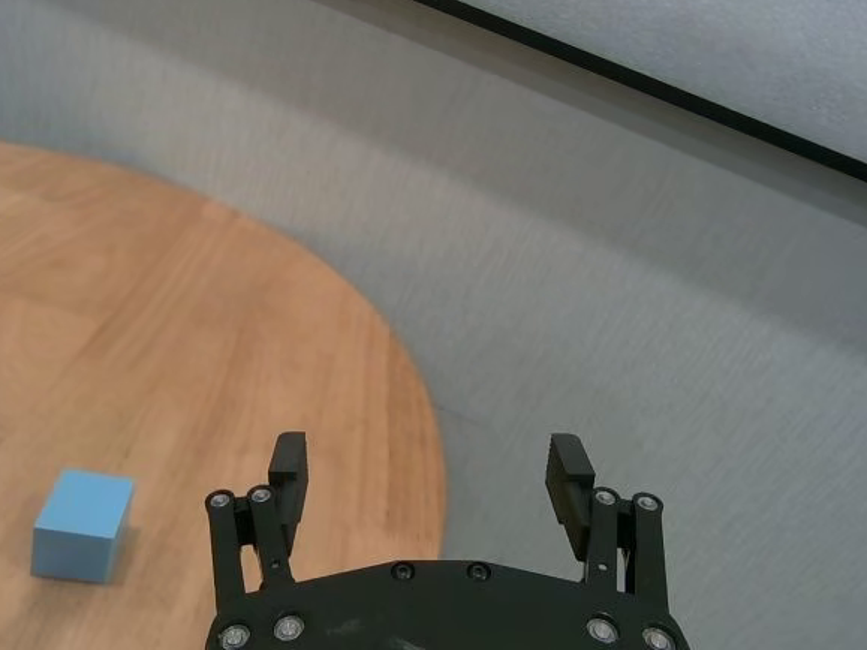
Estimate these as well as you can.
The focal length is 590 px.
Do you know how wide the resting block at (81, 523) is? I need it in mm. Just about 32 mm.
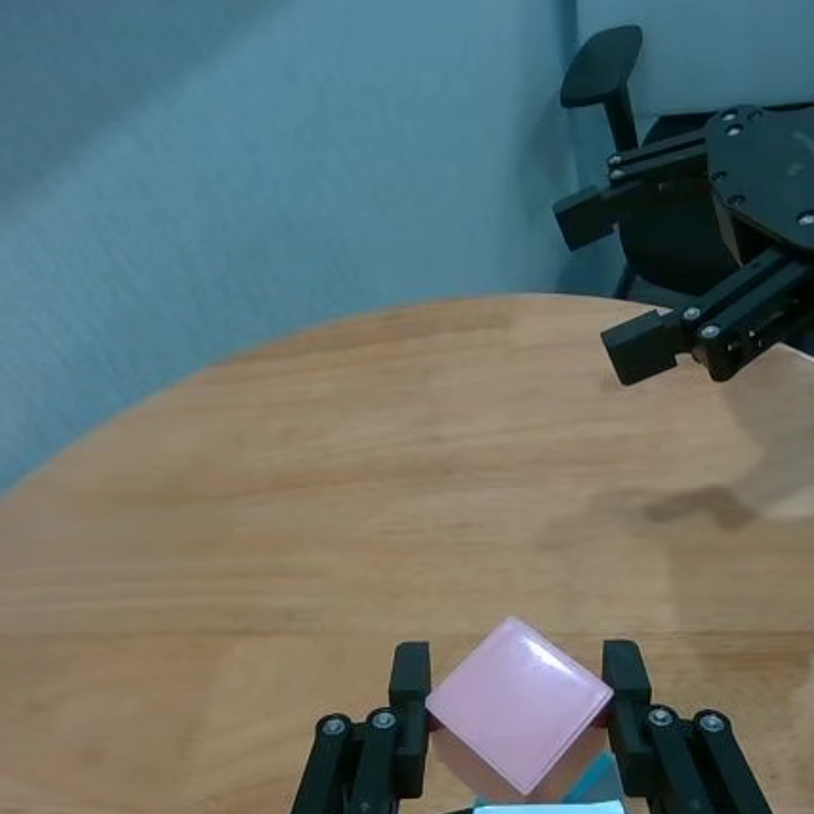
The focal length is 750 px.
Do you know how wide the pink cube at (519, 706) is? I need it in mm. Just about 36 mm.
